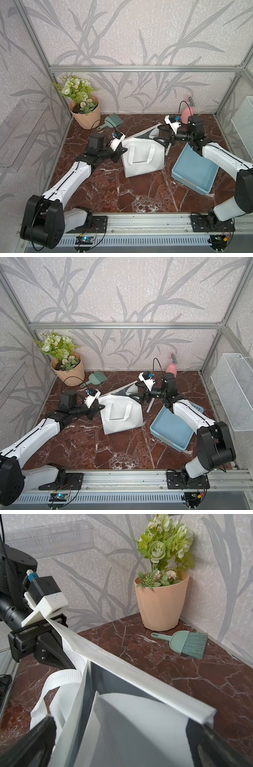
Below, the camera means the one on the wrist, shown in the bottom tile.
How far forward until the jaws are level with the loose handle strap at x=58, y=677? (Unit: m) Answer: Approx. 0.114 meters.
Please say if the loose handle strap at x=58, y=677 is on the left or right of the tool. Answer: Looks like left.
